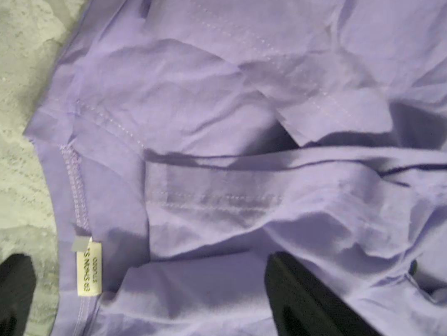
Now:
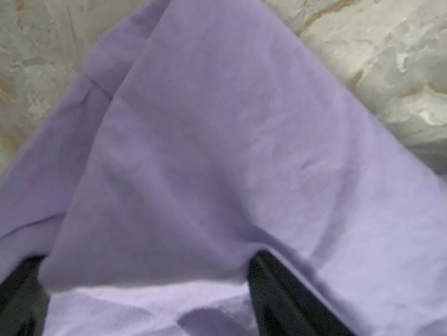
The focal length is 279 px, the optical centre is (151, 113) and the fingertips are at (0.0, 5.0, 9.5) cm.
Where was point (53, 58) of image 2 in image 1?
out of view
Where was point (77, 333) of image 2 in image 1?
[170, 68]
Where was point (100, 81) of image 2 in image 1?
out of view
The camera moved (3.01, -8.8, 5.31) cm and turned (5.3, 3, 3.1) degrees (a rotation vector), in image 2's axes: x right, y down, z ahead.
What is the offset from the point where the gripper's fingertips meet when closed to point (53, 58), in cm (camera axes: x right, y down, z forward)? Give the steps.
Match in image 1: out of view, so can't triangulate
Estimated depth ≈ 9.3 cm
Right of the camera ≈ -3.2 cm
Down from the camera ≈ -1.7 cm
Offset = (right, down, depth) - fingertips = (-3.2, -1.7, 9.3) - (0.0, 5.0, 9.5) = (-3.2, -6.7, -0.2) cm
Would the fingertips close on that exact spot? no
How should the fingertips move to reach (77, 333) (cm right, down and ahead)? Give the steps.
Match in image 1: (170, 68)
Lens distortion: small
Corrected for the turn = (170, 68) rotated by (-5.3, -3, -3.1) degrees = (154, 94)
Disparity in y = 94 - 333 = -239 px
Pixels from centre = 94 - 113 = -19 px
Depth = (focal length × move down - pixels from centre × move ahead) / disparity = (279 × (-8.8) - (-19) × 5.31) / (-239) = (-2455.2 - (-100.89)) / (-239) = -2354.31 / (-239) = 9.9 cm
Right of the camera ≈ -2.6 cm
Down from the camera ≈ 7.3 cm
Offset = (right, down, depth) - fingertips = (-2.6, 7.3, 9.9) - (0.0, 5.0, 9.5) = (-2.6, 2.3, 0.4) cm
Would the fingertips close on that exact spot? no
